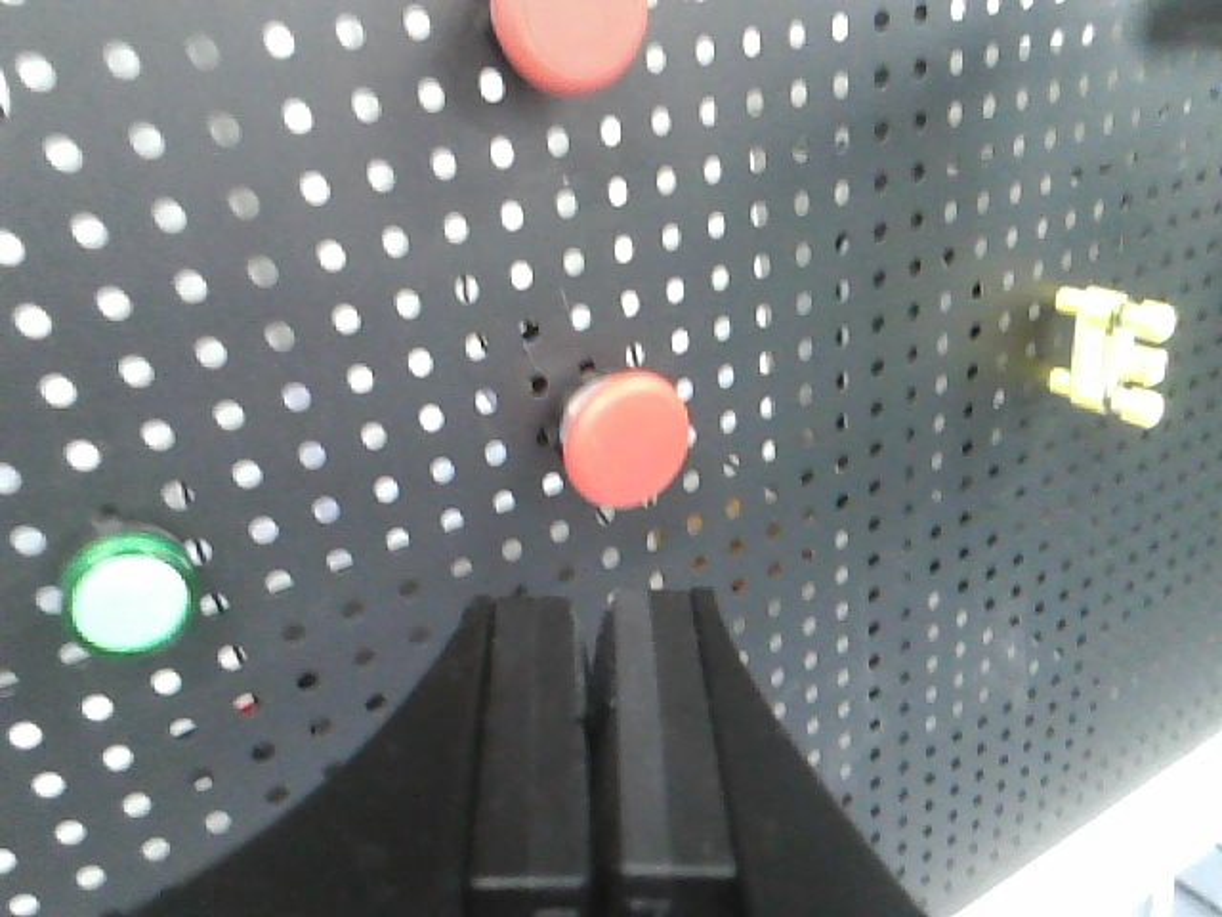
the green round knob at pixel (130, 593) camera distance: 9 in
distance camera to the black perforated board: 9 in
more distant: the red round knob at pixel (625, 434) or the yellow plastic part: The yellow plastic part
